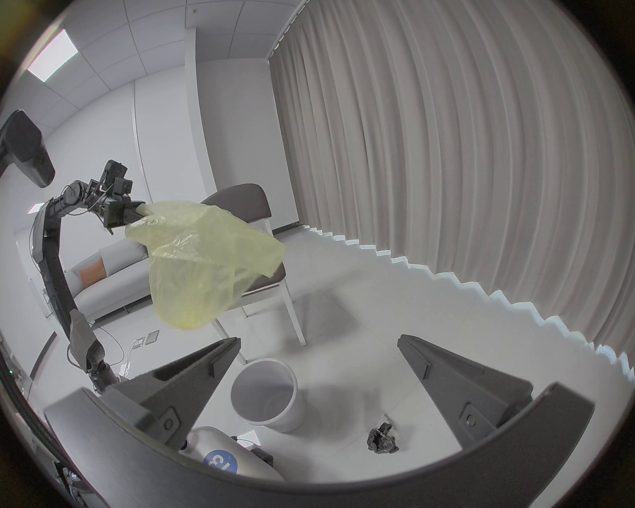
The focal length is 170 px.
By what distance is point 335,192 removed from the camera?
1814 mm

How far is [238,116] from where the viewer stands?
1.900 metres

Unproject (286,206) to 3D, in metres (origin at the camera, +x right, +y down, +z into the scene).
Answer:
(-0.497, -0.762, 2.675)

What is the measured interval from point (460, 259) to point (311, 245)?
1540mm

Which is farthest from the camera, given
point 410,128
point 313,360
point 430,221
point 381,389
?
point 430,221

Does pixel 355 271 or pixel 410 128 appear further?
pixel 355 271

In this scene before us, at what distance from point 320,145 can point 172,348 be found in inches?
88.02

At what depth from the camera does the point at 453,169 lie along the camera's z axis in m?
0.771

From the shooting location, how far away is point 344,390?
57.8cm

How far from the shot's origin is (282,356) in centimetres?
78.2

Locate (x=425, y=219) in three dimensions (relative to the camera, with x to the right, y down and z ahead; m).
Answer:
(0.752, -0.244, 1.063)

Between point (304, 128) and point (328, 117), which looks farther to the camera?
point (304, 128)

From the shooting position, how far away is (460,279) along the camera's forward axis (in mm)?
941

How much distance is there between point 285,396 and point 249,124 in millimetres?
2971

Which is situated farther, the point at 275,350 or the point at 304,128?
the point at 304,128

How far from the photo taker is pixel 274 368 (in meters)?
0.530

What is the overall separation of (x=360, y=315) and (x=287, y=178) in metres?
2.330

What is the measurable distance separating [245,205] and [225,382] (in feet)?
2.967

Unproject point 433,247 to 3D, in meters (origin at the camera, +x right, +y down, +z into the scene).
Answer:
(0.803, -0.048, 1.047)

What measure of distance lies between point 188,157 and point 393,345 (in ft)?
7.418

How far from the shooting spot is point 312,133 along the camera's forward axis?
1710 millimetres

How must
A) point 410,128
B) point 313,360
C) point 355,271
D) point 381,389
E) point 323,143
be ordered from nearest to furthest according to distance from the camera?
point 381,389 → point 313,360 → point 410,128 → point 355,271 → point 323,143

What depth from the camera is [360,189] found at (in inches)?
58.35
